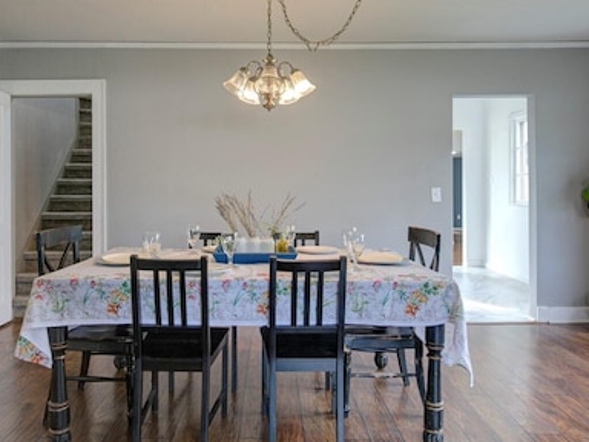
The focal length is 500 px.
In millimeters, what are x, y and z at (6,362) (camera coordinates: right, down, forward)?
(-2007, 986, 3454)

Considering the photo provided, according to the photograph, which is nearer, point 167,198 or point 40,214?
point 167,198

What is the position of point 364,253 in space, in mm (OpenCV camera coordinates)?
(404, 189, 3010)

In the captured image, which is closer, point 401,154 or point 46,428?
point 46,428

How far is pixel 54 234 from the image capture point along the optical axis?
9.33ft

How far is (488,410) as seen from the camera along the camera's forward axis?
2.94 meters

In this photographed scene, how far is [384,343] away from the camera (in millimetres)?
2578

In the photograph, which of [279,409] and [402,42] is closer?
[279,409]

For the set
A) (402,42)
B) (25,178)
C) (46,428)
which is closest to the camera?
(46,428)

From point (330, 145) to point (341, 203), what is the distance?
546 millimetres

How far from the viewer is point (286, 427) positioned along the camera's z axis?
8.76ft

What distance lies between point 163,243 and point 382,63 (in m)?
2.61

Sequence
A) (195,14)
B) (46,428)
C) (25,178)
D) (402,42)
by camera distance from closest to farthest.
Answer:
(46,428)
(195,14)
(402,42)
(25,178)

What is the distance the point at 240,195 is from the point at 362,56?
1.71 meters

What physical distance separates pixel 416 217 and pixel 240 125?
1.83 meters

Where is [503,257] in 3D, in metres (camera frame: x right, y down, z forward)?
(2.83, 0.48, 7.10)

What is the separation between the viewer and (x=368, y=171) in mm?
4691

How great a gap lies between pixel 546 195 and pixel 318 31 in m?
2.57

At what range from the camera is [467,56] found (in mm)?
4680

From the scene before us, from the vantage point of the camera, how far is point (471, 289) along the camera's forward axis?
6.07m

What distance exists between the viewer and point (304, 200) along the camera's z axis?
466 centimetres

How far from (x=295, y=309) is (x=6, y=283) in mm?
3273

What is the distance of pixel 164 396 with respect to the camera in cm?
299
